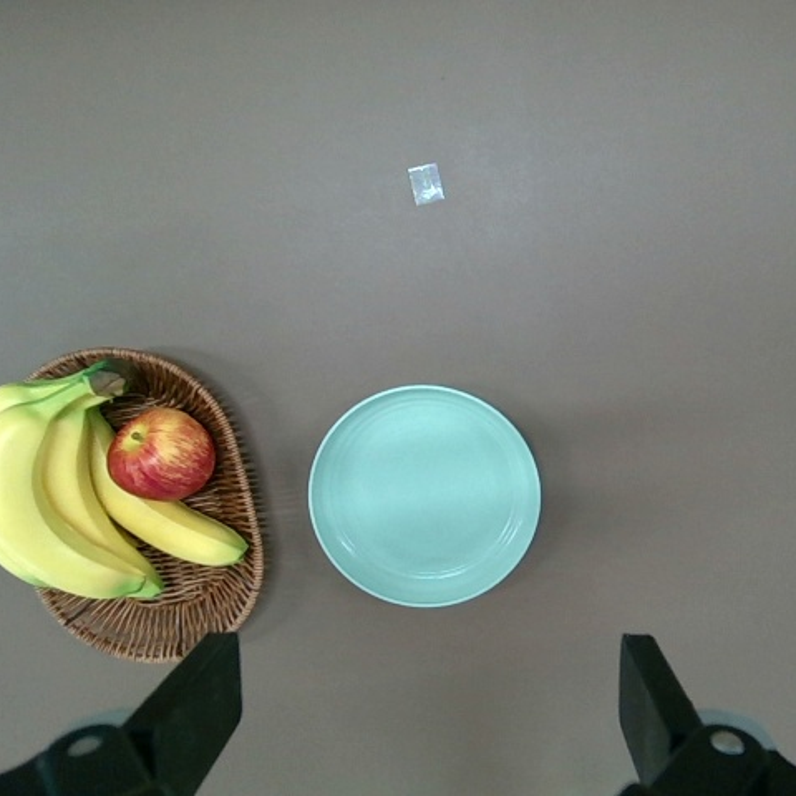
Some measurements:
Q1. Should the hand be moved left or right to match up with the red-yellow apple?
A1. Left.

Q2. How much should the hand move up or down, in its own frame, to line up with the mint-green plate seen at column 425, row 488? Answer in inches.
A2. Down 1.9 inches.

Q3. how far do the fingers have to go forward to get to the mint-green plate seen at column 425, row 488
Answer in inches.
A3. About 15.9 inches.

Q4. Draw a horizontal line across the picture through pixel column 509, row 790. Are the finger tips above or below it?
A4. Above.

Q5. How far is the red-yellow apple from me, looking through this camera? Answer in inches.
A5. About 19.6 inches.

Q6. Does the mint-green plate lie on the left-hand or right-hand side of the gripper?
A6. Left.

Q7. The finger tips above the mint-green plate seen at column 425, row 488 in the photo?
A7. No.

